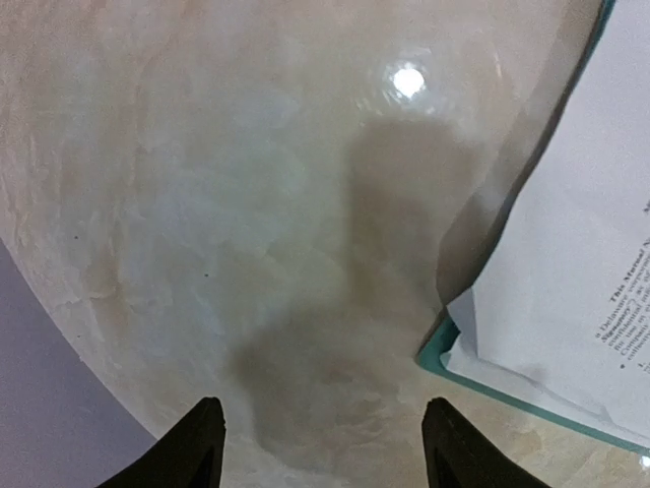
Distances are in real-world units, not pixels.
| pixel (413, 394) to pixel (109, 390) dist | 18 cm |
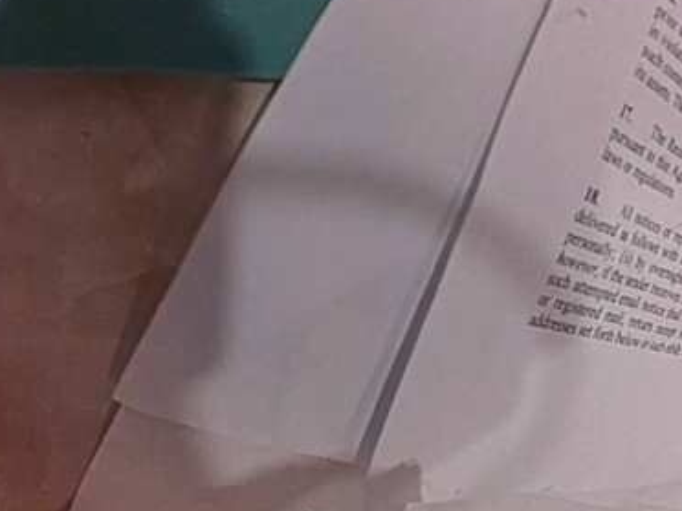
| pixel (428, 456) to pixel (189, 158) dist | 8 cm |
